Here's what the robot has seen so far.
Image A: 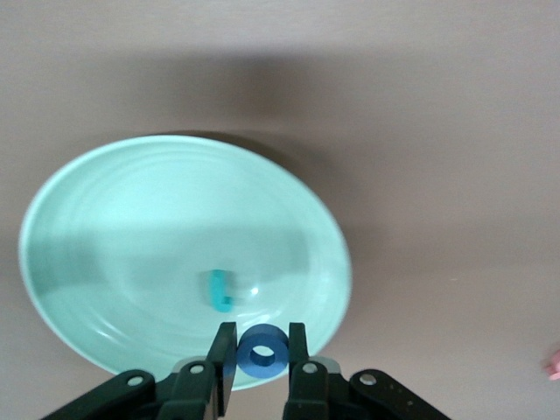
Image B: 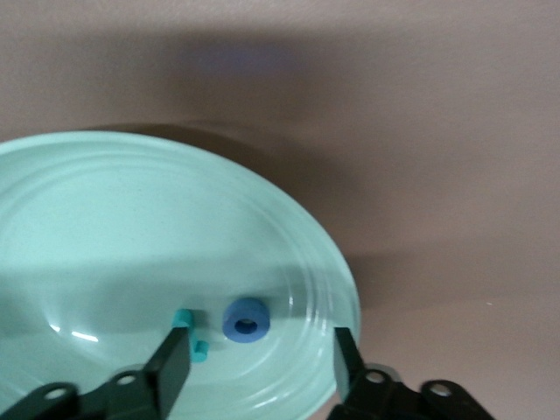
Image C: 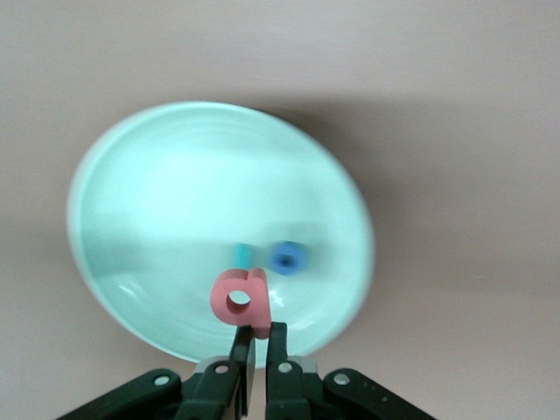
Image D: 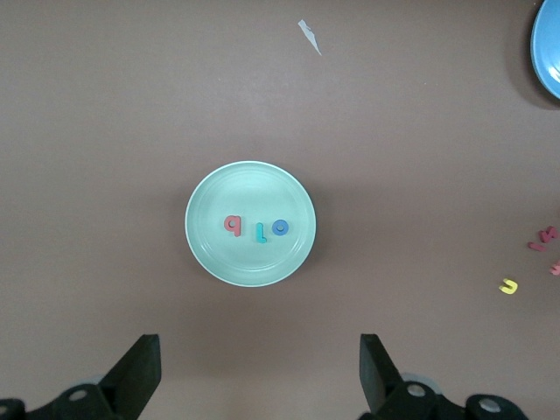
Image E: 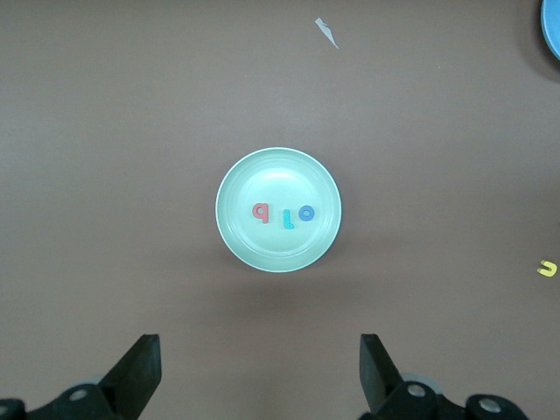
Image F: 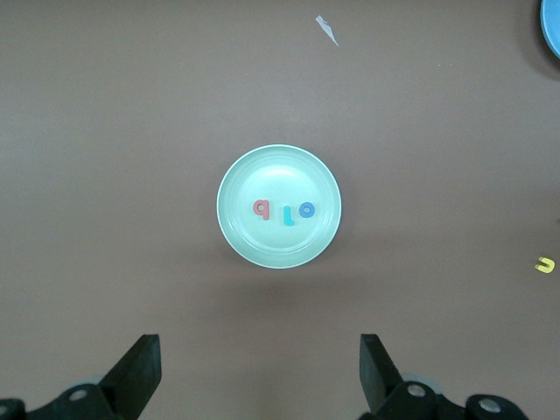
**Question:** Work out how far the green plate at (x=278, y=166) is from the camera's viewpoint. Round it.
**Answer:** 21 in

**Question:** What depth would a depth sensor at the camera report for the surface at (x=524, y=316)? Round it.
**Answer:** 23 in

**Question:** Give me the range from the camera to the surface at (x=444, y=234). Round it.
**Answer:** 22 in

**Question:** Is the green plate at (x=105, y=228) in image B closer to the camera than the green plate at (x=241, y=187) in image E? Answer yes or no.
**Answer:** Yes

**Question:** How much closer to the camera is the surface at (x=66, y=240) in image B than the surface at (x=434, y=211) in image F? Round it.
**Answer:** 16 in

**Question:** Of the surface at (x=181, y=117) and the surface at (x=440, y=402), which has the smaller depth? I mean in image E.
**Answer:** The surface at (x=440, y=402)

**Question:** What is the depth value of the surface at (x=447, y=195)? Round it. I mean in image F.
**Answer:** 22 in

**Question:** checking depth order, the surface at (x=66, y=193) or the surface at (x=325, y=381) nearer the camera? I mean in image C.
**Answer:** The surface at (x=325, y=381)

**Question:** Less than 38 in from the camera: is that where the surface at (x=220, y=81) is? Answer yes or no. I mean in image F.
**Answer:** Yes

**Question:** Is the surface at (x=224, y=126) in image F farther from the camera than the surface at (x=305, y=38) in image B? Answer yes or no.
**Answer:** Yes

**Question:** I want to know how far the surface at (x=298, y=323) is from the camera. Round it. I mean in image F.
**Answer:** 23 in

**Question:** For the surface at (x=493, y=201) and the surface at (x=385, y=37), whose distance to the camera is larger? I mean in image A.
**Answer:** The surface at (x=493, y=201)

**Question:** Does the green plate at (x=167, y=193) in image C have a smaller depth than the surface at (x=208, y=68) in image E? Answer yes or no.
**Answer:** Yes

